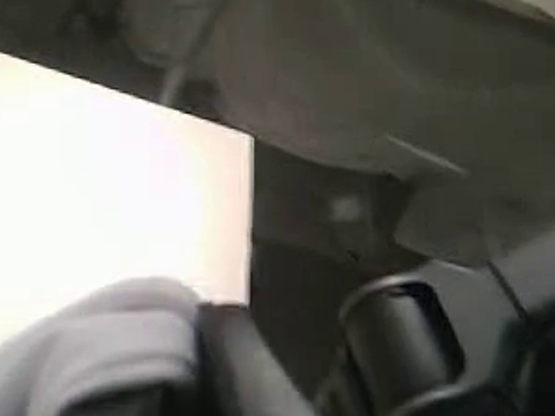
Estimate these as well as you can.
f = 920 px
[request] So which is further, the surface at 19,19 or the surface at 331,116?
[reply] The surface at 19,19.
[request] What distance is the surface at 354,165 from the camera at?
[reply] 2.09 m.
[request] The surface at 333,245 is how far from the surface at 19,19?
[reply] 1.03 m.
[request] delta depth the surface at 185,135 vs the surface at 238,413?
[reply] 0.82 m.
[request] Less than 1.2 m between the lens and the surface at 331,239? Yes or no?
[reply] No.
[request] Find the depth of the surface at 333,245.
[reply] 2.19 m.
[request] For the log: distance between the surface at 331,116 and the surface at 354,165?
[reply] 0.14 m.
[request] how far away is the surface at 238,413 from the surface at 331,239
[reply] 2.12 m.
